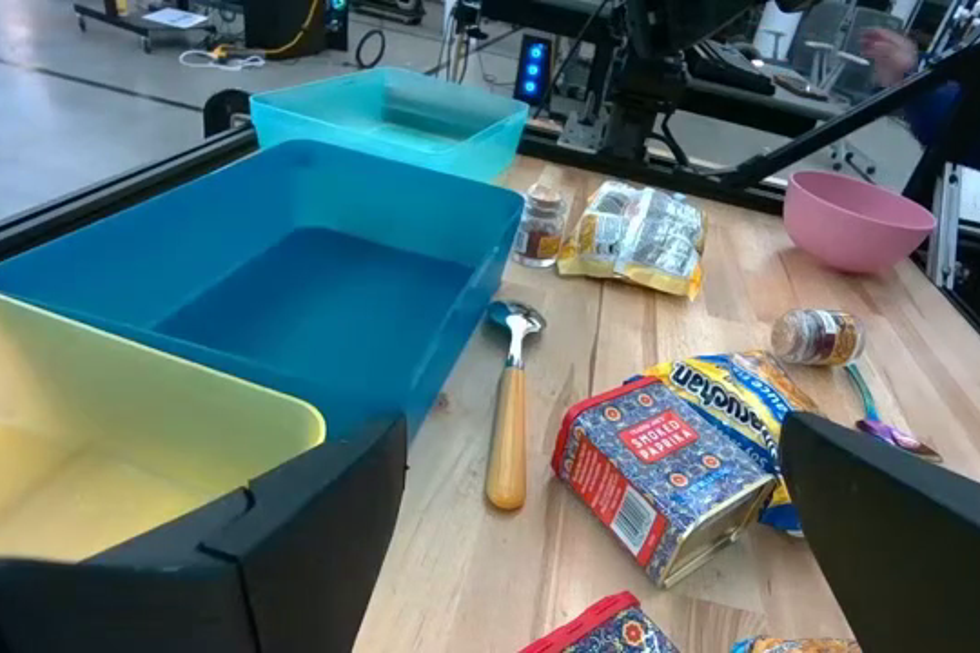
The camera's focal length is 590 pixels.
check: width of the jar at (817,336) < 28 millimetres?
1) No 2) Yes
1) No
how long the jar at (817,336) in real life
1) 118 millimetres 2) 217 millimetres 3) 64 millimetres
3) 64 millimetres
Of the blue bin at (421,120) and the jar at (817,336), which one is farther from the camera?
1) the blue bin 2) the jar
1) the blue bin
